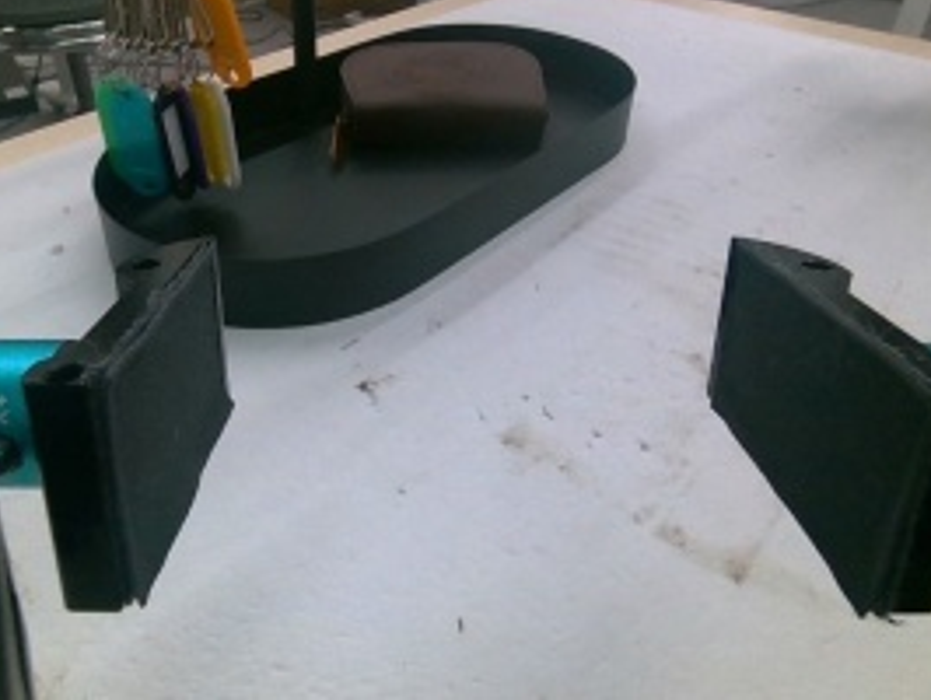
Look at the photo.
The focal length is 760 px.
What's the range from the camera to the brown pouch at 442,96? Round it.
0.38 m
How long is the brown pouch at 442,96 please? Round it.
0.10 m
